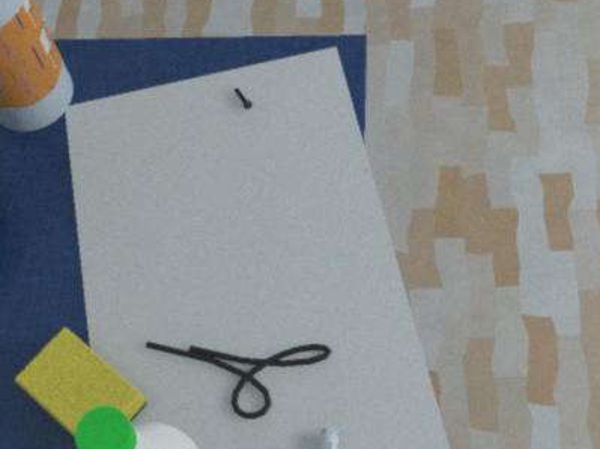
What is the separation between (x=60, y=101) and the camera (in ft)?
3.204

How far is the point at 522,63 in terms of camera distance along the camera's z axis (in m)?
1.880

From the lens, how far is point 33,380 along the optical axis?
832 mm

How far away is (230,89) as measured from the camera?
0.987m

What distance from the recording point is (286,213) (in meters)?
0.919

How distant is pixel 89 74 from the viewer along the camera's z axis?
39.84 inches

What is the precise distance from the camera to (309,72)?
989 mm

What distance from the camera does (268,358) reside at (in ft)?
2.796
